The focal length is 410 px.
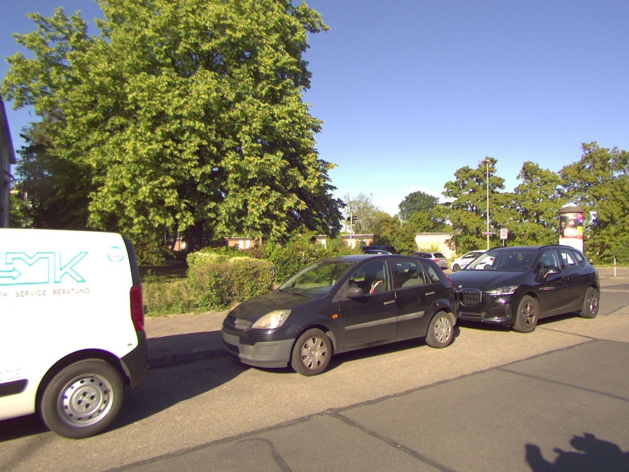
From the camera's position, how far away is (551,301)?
872cm

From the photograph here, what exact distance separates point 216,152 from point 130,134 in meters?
3.16

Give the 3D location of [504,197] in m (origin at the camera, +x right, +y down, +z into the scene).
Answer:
(17.29, -3.39, 38.00)

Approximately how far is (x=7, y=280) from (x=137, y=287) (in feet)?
3.25

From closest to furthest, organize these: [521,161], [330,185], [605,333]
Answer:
1. [605,333]
2. [330,185]
3. [521,161]

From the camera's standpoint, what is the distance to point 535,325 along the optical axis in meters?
7.48

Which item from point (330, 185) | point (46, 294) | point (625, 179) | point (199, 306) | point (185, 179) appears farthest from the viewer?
point (625, 179)

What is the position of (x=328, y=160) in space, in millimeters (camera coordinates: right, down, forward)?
(591, -3294, 18605)

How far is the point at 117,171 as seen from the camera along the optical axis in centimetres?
1291

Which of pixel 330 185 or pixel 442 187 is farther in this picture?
pixel 442 187

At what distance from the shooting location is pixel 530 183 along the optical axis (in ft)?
119

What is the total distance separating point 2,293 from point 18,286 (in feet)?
0.37

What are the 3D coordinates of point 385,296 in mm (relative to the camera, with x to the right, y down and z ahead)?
(1023, 845, 6006)

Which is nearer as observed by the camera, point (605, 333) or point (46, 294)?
point (46, 294)

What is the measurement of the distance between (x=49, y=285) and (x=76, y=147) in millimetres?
17111

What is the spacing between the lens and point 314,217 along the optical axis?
22.6 meters

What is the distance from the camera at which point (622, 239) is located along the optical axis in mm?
34453

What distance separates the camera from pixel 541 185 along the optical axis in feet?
118

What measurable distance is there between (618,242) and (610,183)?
490 centimetres

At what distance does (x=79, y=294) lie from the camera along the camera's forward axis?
337cm

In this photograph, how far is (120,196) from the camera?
12656mm

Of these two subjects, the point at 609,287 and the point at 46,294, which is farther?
the point at 609,287

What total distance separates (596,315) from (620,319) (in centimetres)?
47
